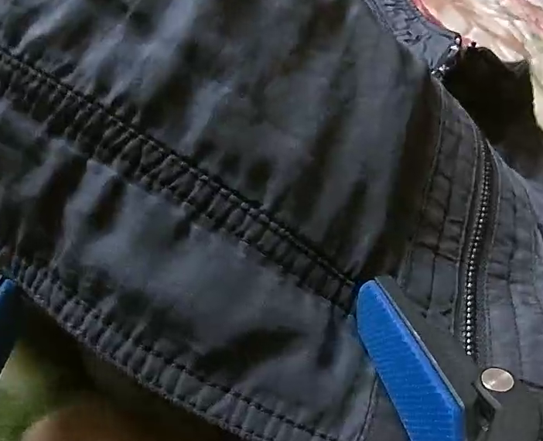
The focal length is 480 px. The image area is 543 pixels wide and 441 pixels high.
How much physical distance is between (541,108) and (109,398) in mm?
418

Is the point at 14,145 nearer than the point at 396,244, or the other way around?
the point at 14,145

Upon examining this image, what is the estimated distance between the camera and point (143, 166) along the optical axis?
0.333 ft

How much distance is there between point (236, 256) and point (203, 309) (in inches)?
0.57

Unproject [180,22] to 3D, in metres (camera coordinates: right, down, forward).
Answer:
(-0.021, -0.048, 0.109)

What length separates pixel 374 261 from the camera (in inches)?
5.15

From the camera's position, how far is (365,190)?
0.427 feet

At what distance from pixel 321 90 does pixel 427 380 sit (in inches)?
3.15

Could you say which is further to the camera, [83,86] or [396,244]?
[396,244]

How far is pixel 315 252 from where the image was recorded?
119mm

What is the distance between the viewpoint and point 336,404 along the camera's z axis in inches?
4.25

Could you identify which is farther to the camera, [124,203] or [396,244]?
[396,244]

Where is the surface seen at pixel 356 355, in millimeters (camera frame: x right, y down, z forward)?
(22, 34, 116)

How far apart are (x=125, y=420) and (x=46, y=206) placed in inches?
2.58

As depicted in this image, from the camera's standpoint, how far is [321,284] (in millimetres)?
119

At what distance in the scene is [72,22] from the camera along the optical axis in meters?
0.098

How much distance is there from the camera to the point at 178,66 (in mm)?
106

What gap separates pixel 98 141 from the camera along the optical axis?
9.8 cm

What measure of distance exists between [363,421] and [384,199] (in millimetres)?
60

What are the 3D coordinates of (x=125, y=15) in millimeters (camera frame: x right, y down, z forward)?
(-34, -48, 104)
